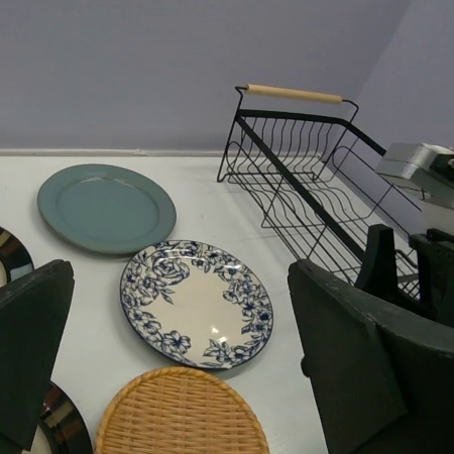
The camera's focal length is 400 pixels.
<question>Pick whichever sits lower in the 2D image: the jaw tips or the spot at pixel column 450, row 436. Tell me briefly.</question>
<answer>The spot at pixel column 450, row 436 is lower in the 2D image.</answer>
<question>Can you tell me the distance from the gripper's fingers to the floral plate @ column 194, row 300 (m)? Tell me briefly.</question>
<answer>About 0.412 meters straight-line.</answer>
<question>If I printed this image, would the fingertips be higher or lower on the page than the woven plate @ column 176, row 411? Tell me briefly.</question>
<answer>The fingertips are higher in the image.</answer>
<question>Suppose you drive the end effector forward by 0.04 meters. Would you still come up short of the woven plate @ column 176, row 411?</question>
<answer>no</answer>
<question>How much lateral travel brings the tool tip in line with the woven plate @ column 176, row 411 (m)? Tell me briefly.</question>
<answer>Around 0.015 meters left.</answer>
